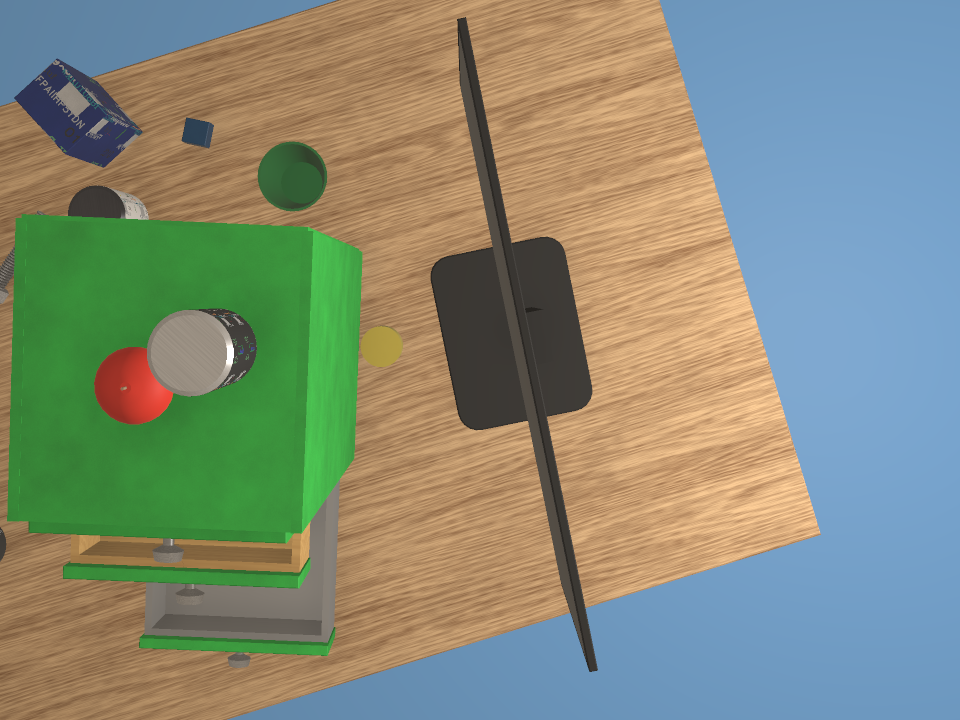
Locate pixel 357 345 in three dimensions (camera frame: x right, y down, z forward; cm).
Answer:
(-15.0, -1.8, 166.2)

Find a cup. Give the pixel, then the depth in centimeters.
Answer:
(292, 176), 167.0 centimeters

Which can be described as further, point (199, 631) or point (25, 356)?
point (199, 631)

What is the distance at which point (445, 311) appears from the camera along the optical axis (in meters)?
1.673

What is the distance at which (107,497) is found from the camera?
1.153m

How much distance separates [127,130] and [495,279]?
47.6 cm

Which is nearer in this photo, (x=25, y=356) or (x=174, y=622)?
(x=25, y=356)

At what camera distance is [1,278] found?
1.655m

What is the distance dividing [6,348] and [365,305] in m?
0.449

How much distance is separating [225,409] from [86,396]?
4.66 inches

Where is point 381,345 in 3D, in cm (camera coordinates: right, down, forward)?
(-12.0, -1.8, 164.7)

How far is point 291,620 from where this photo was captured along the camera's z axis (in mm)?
1681

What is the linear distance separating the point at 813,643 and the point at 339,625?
46.03 inches

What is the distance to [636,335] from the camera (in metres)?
1.687

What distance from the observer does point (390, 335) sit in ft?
5.401

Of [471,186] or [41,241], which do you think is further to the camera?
[471,186]

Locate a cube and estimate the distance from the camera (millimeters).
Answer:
(197, 132), 1641 millimeters

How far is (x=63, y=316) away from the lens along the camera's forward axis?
3.759ft

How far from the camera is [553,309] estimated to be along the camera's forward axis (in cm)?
167.4
